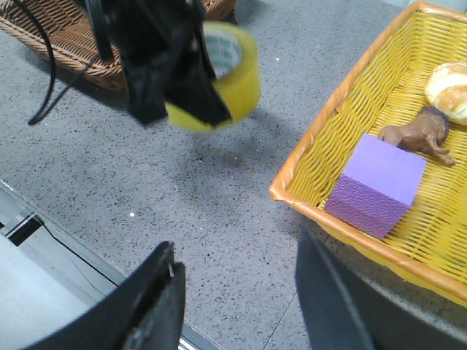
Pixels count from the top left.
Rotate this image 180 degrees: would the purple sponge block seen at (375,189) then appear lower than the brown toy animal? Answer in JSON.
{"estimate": "no"}
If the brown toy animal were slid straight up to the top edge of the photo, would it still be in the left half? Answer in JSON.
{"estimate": "no"}
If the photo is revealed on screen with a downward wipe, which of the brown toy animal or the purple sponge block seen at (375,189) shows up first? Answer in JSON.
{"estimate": "the brown toy animal"}
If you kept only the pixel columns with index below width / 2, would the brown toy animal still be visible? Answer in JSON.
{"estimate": "no"}
